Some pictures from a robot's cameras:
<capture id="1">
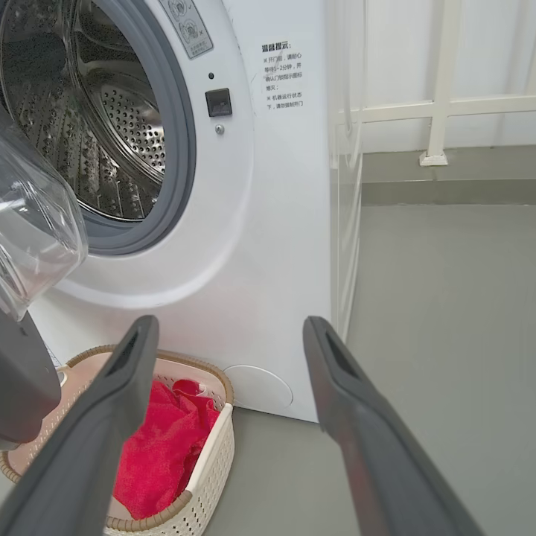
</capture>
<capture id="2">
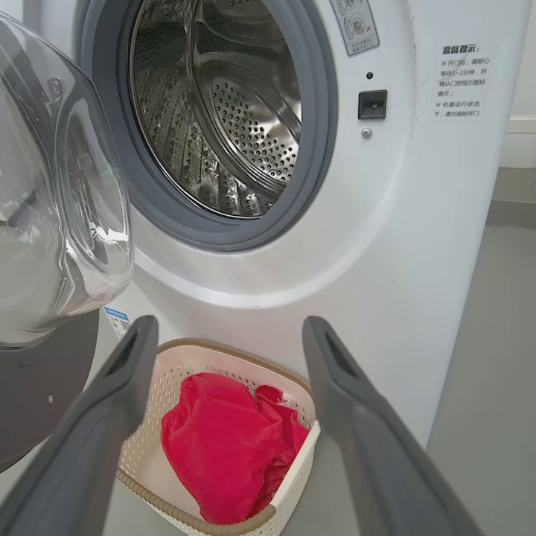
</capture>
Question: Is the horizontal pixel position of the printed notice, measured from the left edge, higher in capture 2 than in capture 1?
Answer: yes

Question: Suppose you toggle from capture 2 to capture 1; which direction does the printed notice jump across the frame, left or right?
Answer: left

